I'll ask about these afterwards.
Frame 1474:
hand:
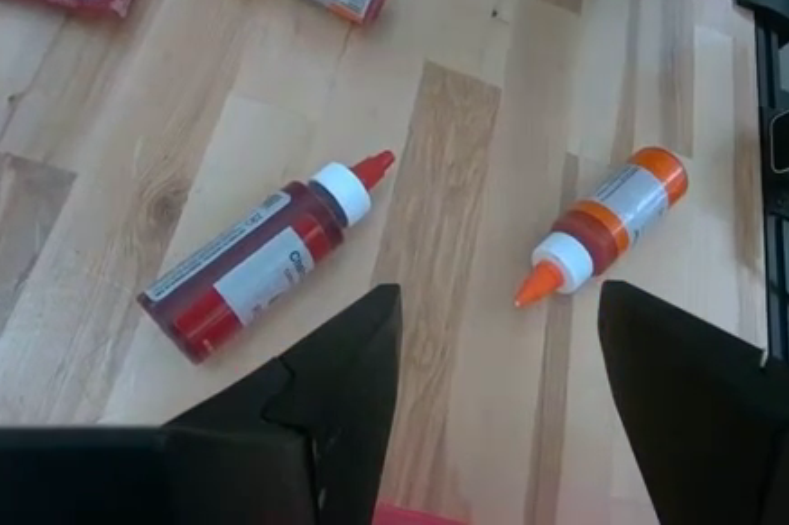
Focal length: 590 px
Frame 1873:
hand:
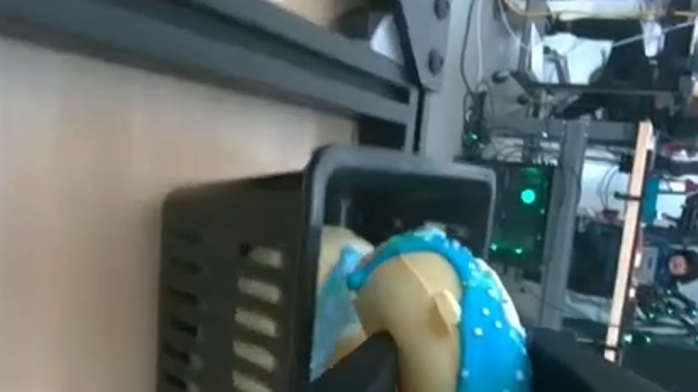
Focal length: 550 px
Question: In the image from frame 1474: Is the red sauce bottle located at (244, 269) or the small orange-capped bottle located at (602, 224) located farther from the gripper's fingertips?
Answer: small orange-capped bottle

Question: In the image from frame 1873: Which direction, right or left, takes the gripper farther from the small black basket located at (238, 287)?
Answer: right

